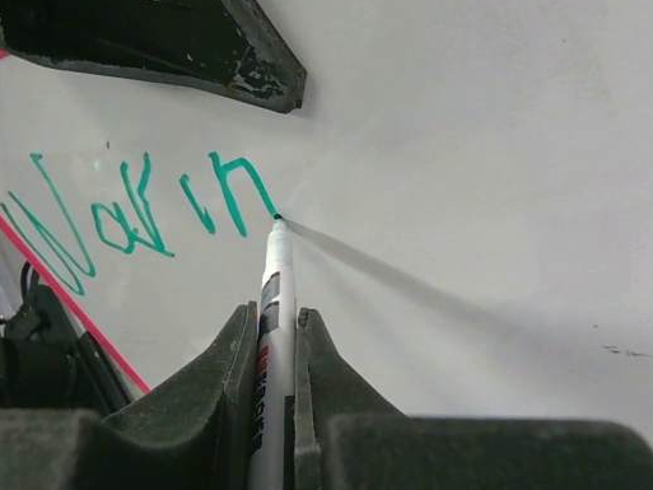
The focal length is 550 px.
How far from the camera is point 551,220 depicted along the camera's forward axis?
0.537ft

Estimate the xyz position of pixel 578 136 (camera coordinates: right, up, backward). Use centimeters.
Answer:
(6.5, 2.8, -14.5)

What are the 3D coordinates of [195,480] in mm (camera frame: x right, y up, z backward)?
(-14, -25, -58)

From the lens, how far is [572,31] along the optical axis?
0.420 feet

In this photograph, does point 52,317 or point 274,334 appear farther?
point 52,317

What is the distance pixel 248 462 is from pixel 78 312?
206 millimetres

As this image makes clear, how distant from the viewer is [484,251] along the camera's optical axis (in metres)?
0.177

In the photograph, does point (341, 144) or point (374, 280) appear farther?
point (374, 280)

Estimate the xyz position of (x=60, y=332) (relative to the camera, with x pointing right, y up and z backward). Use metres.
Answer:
(-0.245, -0.081, -0.494)

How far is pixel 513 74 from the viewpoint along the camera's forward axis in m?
0.138

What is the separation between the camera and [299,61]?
0.150 m

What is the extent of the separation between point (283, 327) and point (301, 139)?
63mm

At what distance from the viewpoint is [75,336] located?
490 millimetres

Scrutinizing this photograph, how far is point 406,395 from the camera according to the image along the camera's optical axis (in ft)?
0.769

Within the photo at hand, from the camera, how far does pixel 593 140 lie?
0.474ft

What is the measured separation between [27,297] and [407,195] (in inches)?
18.27

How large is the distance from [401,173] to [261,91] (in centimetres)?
4.8

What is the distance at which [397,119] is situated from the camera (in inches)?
6.05

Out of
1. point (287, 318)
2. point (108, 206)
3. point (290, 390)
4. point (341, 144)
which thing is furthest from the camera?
point (108, 206)

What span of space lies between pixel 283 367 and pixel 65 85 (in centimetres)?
12.5

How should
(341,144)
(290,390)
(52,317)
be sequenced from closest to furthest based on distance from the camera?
(290,390), (341,144), (52,317)

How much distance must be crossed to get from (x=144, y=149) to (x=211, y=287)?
6.4 cm

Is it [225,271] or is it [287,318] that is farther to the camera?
[225,271]
